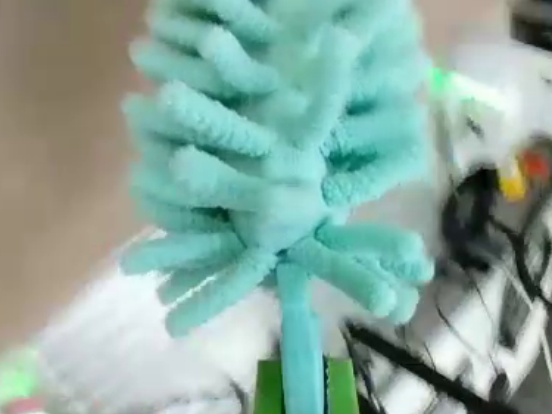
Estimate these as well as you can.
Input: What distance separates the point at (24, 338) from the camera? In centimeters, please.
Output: Looking through the camera, the point at (24, 338) is about 27.3 cm away.
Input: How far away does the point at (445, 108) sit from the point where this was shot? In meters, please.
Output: In this image, the depth of the point at (445, 108) is roughly 0.728 m.
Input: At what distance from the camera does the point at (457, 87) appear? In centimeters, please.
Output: Relative to the camera, the point at (457, 87) sits at a depth of 71.3 cm.
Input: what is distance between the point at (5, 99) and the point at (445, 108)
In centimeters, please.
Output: The direct distance between the point at (5, 99) and the point at (445, 108) works out to 62.6 cm.
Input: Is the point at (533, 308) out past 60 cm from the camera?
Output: Yes
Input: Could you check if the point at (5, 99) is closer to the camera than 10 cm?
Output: No
